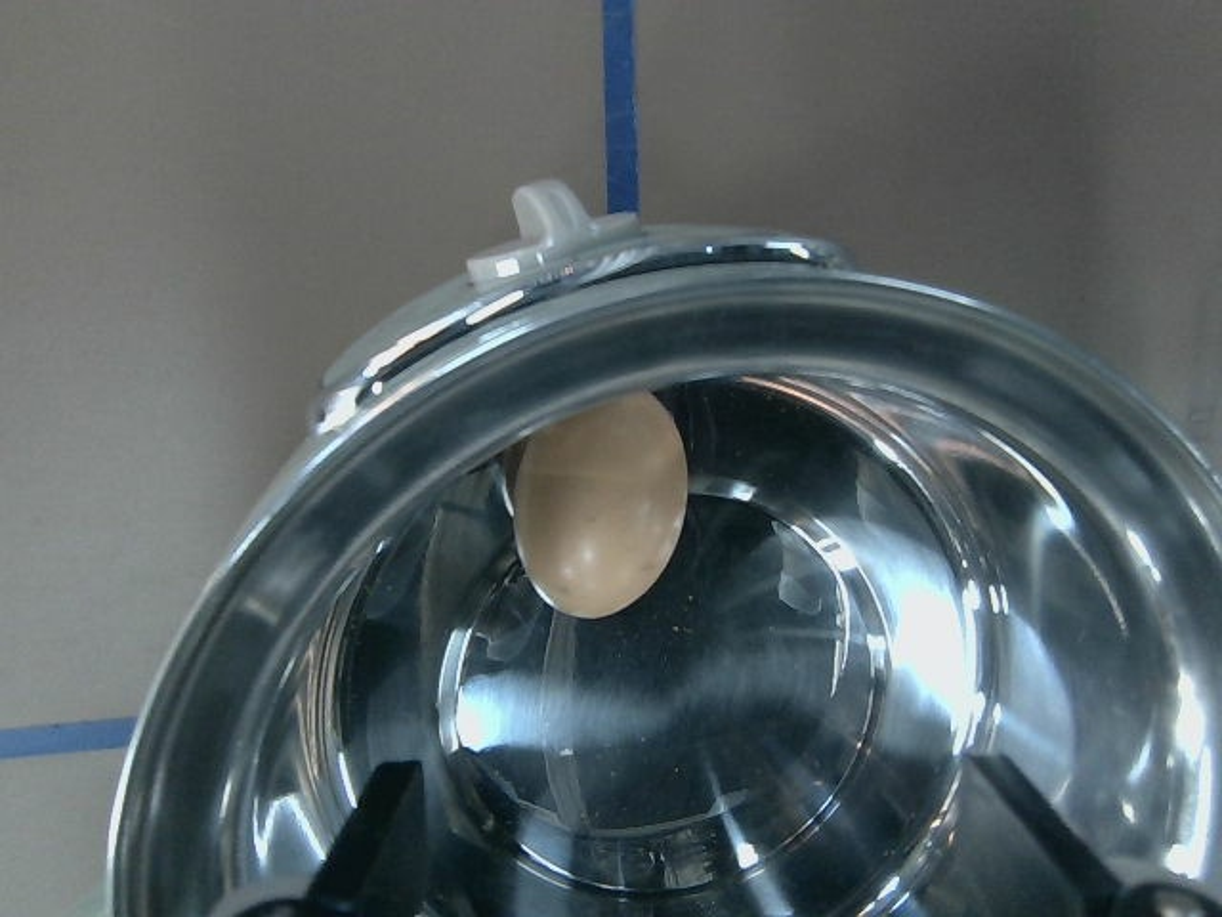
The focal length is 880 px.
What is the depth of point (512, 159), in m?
0.275
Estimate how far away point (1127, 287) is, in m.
0.311
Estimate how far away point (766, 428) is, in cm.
24.5
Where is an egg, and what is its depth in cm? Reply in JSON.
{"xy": [600, 478], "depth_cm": 21.7}
